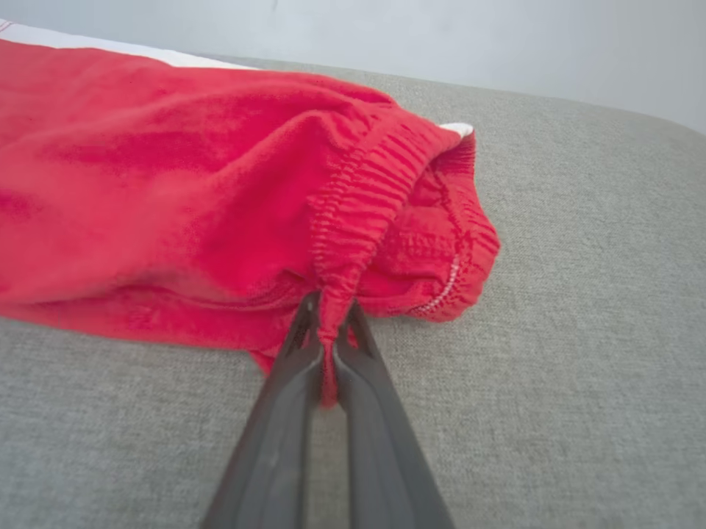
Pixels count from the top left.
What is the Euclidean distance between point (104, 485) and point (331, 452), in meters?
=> 0.055 m
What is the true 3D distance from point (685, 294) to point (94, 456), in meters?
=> 0.218 m
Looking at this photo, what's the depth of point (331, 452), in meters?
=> 0.094 m
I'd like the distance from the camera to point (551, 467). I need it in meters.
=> 0.100 m
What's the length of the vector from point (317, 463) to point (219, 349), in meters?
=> 0.042 m
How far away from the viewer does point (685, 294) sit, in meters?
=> 0.152 m
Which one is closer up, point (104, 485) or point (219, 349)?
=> point (104, 485)
